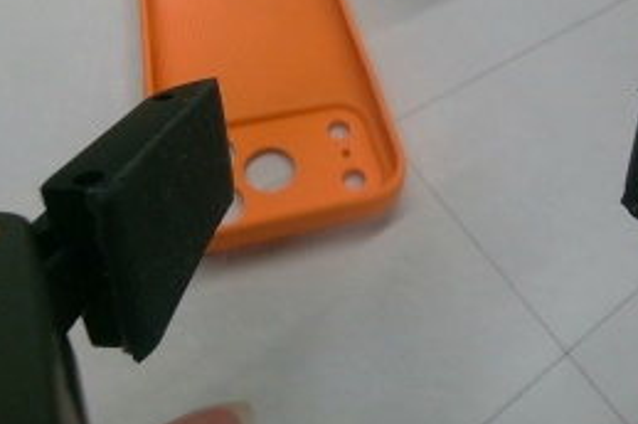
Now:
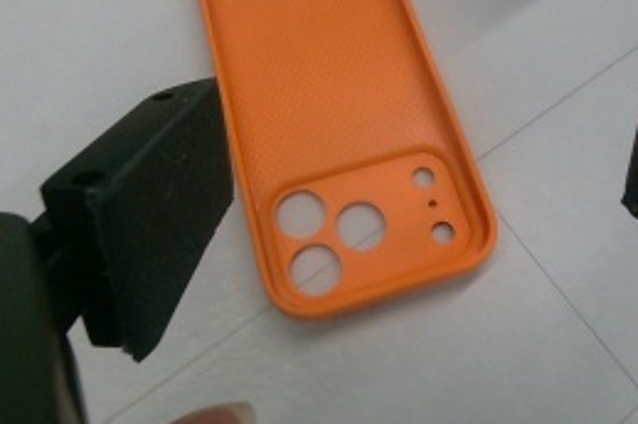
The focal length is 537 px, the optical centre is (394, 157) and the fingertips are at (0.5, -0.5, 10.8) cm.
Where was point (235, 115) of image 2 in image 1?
[157, 74]
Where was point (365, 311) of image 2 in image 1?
[264, 250]
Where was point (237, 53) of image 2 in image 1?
[169, 23]
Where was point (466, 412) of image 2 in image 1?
[366, 360]
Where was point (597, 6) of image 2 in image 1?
[520, 2]
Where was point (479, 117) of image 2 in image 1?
[399, 85]
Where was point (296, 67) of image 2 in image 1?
[225, 36]
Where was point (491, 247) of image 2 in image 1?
[397, 187]
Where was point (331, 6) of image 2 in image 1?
out of view
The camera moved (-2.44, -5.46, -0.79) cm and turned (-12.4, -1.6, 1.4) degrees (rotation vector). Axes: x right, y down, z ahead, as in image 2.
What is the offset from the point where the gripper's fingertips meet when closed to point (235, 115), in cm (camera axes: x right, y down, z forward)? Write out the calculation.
Match in image 1: (157, 74)
Lens distortion: small
Without the rotation = (157, 74) rotated by (12.4, 1.6, -1.4) degrees = (158, -43)
Disparity in y = -43 - 115 = -158 px
Pixels from centre = -43 - 157 = -200 px
Depth = (focal length * move down - pixels from centre * move ahead) / disparity = (537 * (-5.46) - (-200) * (-0.79)) / (-158) = (-2932.02 - 158) / (-158) = -3090.02 / (-158) = 19.6 cm
Right of the camera = (x - centre x) * depth / focal length = (235 - 394) * 19.6 / 537 = -5.8 cm
Down from the camera = (y - centre y) * depth / focal length = (115 - 157) * 19.6 / 537 = -1.5 cm
From the fingertips = (right, down, depth) - fingertips = (-5.8, -1.5, 19.6) - (0.5, -0.5, 10.8) = (-6.3, -1.0, 8.8) cm
Between the fingers? no
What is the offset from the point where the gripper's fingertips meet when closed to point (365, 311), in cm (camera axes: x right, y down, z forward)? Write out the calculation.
Match in image 1: (264, 250)
Lens distortion: small
Without the rotation = (264, 250) rotated by (12.4, 1.6, -1.4) degrees = (282, 136)
Disparity in y = 136 - 311 = -175 px
Pixels from centre = 136 - 157 = -21 px
Depth = (focal length * move down - pixels from centre * move ahead) / disparity = (537 * (-5.46) - (-21) * (-0.79)) / (-175) = (-2932.02 - 16.59) / (-175) = -2948.61 / (-175) = 16.8 cm
Right of the camera = (x - centre x) * depth / focal length = (365 - 394) * 16.8 / 537 = -0.9 cm
Down from the camera = (y - centre y) * depth / focal length = (311 - 157) * 16.8 / 537 = 4.8 cm
From the fingertips = (right, down, depth) - fingertips = (-0.9, 4.8, 16.8) - (0.5, -0.5, 10.8) = (-1.4, 5.3, 6.0) cm
Between the fingers? no
